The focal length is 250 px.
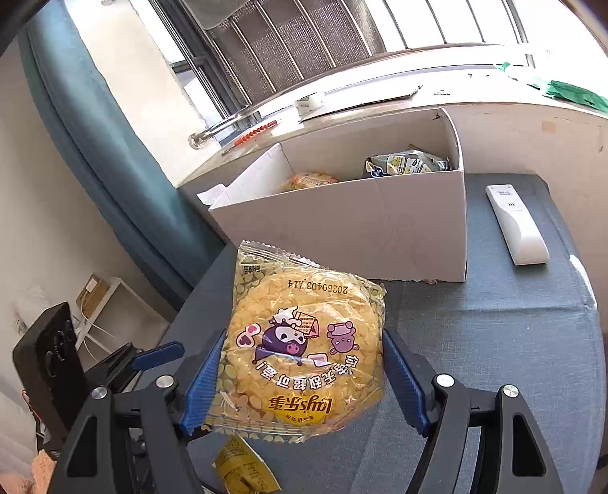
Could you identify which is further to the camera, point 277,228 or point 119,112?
point 119,112

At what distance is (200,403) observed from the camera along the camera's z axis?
0.220 feet

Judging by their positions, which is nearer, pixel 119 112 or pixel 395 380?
pixel 395 380

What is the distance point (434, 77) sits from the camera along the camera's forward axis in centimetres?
51.3

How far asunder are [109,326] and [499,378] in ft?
3.868

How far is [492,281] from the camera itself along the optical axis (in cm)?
18.6

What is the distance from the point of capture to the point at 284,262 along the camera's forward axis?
12.9 centimetres

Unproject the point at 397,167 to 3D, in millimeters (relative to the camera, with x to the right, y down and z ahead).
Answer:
(86, -74, 209)

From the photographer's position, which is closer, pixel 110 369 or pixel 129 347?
pixel 110 369

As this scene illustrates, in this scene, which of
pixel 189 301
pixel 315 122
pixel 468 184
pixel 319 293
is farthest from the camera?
pixel 315 122

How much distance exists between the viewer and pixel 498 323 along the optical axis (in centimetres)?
15.6

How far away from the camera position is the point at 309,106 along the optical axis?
0.625m

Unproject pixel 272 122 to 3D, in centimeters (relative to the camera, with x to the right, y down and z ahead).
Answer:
(-9.9, -40.2, 72.2)

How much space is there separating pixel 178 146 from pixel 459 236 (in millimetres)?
858

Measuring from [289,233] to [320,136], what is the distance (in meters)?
0.208

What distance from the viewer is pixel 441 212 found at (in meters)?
0.166

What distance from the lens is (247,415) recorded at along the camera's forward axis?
8.4 cm

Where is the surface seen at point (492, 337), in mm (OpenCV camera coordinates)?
(158, 72, 151)

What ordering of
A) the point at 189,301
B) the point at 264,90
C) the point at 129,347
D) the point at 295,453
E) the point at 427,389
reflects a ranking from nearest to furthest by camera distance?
the point at 427,389 → the point at 295,453 → the point at 129,347 → the point at 189,301 → the point at 264,90

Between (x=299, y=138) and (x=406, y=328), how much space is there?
340 mm

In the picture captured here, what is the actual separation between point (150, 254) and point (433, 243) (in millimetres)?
770

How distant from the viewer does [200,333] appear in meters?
0.312

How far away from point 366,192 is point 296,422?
0.530ft
